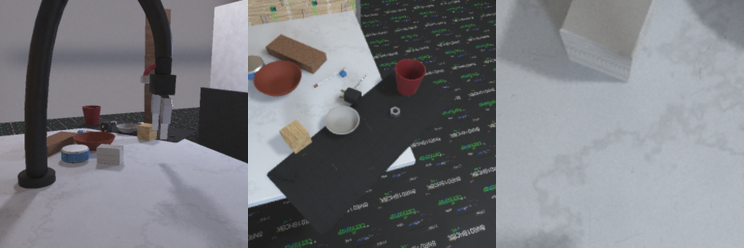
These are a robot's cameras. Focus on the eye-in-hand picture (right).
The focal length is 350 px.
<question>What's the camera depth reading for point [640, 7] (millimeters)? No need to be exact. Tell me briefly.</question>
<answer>Approximately 193 mm.</answer>
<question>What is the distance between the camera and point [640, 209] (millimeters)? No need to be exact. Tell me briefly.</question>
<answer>Point [640, 209] sits about 223 mm away.</answer>
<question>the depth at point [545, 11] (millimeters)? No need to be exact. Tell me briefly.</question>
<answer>Estimated at 241 mm.</answer>
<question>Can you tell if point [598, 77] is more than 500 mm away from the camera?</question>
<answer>No.</answer>
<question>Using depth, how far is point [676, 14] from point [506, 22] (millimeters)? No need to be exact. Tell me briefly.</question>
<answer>Looks like 111 mm.</answer>
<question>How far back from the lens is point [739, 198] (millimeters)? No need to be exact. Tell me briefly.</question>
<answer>I'd estimate 225 mm.</answer>
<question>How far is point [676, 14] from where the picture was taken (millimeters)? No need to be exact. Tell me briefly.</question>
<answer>Approximately 243 mm.</answer>
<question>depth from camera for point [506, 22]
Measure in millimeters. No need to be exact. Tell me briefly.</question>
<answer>Somewhere near 240 mm.</answer>
